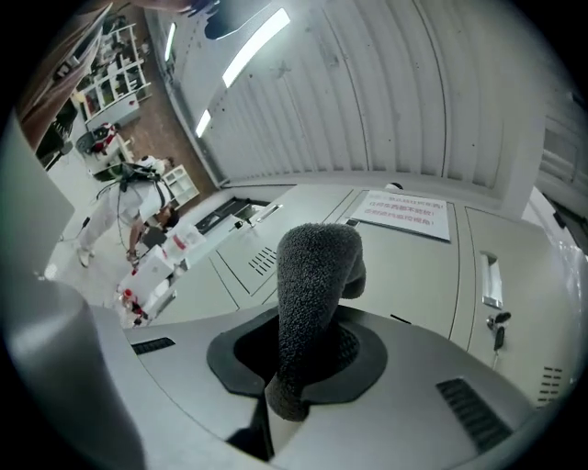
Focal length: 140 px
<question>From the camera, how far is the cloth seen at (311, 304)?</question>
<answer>0.07 metres</answer>
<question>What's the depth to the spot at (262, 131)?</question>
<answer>1.90 metres</answer>
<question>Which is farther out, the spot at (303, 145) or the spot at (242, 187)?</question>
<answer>the spot at (242, 187)</answer>
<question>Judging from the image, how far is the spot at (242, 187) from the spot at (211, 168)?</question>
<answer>1.89 metres</answer>
